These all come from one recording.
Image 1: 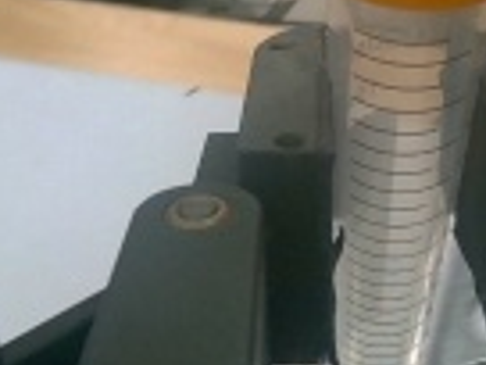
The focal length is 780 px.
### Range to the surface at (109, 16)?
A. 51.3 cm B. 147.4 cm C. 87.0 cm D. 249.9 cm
A. 51.3 cm

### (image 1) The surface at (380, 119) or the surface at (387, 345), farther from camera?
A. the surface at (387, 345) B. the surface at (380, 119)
A. the surface at (387, 345)

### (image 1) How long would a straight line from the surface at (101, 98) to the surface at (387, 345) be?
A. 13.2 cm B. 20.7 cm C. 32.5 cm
C. 32.5 cm

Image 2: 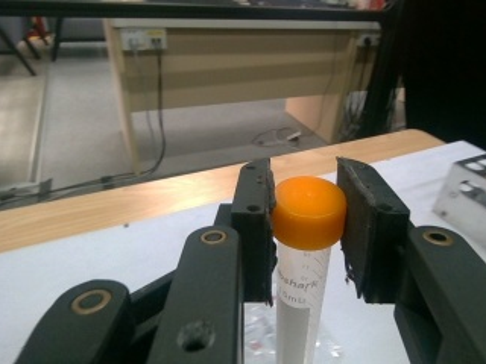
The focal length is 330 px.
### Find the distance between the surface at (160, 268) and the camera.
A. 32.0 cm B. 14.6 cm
A. 32.0 cm

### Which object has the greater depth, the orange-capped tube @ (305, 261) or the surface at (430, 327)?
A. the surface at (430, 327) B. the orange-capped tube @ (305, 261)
B. the orange-capped tube @ (305, 261)

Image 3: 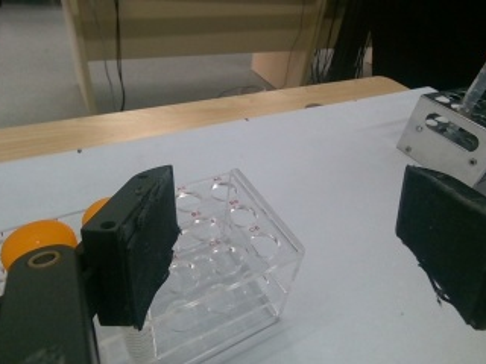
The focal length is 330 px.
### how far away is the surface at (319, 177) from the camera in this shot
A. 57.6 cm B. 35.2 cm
B. 35.2 cm

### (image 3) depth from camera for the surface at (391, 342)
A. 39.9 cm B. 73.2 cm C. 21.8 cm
C. 21.8 cm

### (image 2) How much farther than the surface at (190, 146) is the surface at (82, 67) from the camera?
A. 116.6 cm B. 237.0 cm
A. 116.6 cm

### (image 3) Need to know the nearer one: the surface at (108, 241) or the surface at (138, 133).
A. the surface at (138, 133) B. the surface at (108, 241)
B. the surface at (108, 241)

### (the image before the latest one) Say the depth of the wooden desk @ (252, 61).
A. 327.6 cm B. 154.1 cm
B. 154.1 cm

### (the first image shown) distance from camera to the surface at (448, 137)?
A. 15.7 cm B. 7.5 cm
B. 7.5 cm

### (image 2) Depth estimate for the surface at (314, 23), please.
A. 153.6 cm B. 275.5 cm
A. 153.6 cm

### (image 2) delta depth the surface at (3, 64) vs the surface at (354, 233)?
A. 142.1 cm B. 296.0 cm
B. 296.0 cm

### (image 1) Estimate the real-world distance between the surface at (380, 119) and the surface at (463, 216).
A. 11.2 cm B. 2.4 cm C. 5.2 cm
B. 2.4 cm

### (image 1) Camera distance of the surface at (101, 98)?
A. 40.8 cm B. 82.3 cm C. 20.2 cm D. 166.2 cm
A. 40.8 cm

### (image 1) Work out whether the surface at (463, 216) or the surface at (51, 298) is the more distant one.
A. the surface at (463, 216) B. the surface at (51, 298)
B. the surface at (51, 298)

